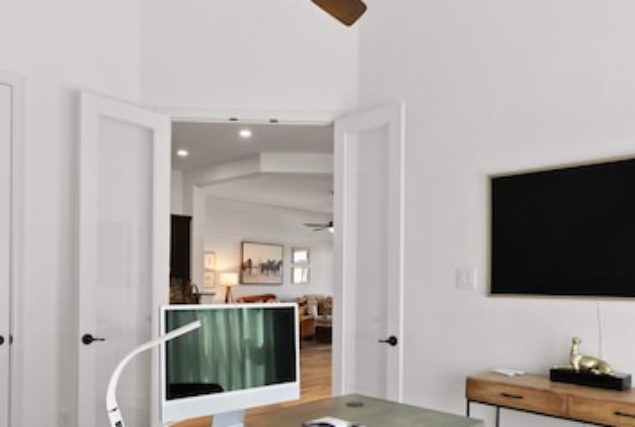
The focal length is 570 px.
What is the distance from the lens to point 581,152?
2811 mm

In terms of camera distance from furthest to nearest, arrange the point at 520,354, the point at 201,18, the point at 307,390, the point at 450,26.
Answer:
the point at 307,390 → the point at 201,18 → the point at 450,26 → the point at 520,354

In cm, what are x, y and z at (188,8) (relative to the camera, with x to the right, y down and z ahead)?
(-86, -137, 415)

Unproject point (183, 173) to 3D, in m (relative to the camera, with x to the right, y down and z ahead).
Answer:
(-2.00, -0.56, 8.94)

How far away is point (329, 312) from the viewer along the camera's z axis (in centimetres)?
1135

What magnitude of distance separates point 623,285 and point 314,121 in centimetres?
231

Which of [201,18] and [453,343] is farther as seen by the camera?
[201,18]

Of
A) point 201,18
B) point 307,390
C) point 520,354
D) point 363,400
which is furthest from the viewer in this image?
point 307,390

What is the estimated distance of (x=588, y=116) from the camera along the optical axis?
9.20 feet

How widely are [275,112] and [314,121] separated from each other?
0.91 ft

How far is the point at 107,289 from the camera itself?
371cm

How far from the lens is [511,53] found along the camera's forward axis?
319 cm

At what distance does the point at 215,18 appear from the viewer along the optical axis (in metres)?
4.13

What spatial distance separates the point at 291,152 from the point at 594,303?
16.2 feet

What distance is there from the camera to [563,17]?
9.76 ft

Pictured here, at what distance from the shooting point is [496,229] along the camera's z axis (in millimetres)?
3115

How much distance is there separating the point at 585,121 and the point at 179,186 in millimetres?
7087

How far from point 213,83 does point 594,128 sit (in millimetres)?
2489

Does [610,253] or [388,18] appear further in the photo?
[388,18]

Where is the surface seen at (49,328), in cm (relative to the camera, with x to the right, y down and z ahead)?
(-162, 72, 357)

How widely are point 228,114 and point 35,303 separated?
1.71 m

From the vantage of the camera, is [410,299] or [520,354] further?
[410,299]

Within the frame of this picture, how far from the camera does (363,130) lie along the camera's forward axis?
12.8 feet
